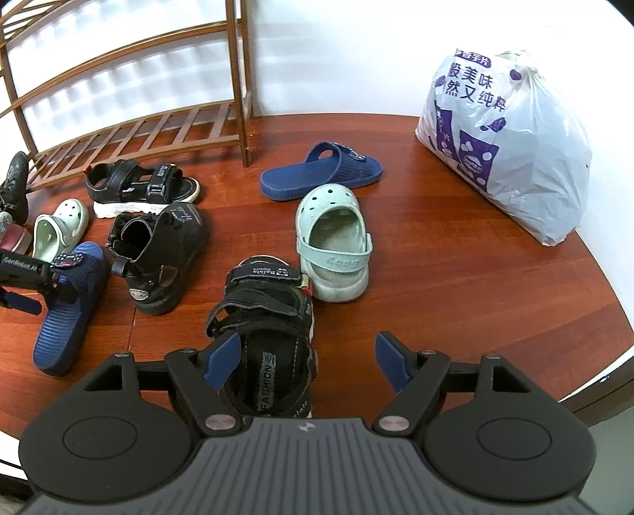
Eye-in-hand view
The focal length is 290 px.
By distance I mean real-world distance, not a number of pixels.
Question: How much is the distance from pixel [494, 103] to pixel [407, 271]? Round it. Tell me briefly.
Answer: My estimate is 29 cm.

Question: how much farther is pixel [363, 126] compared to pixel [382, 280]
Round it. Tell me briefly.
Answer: About 28 cm.

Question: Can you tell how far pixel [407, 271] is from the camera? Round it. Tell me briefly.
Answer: About 35 cm.

